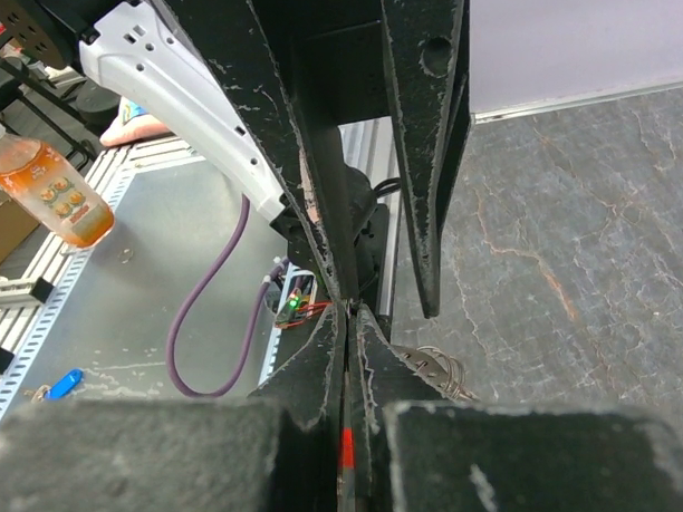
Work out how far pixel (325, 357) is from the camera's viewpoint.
approx. 98 millimeters
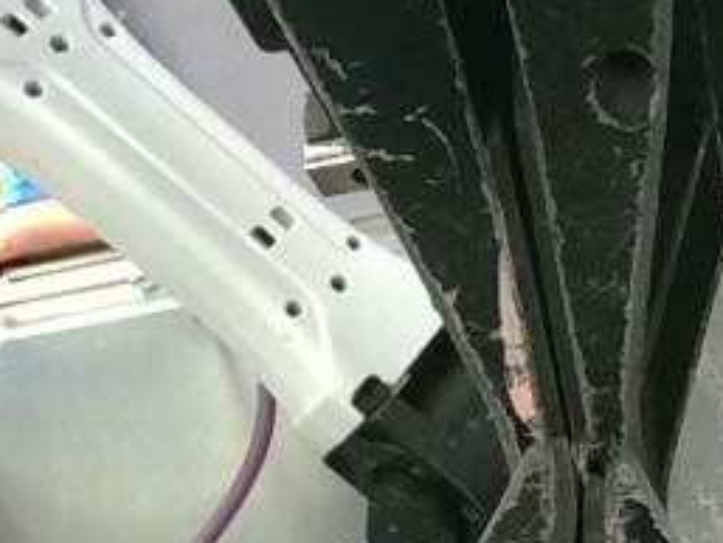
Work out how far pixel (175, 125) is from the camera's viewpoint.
approx. 432 millimeters
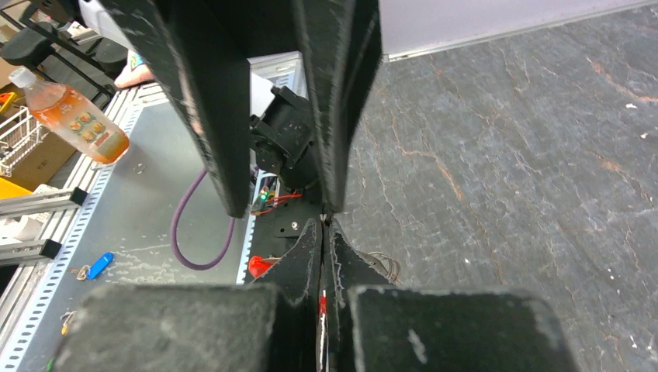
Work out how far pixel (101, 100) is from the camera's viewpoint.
approx. 2404 millimeters
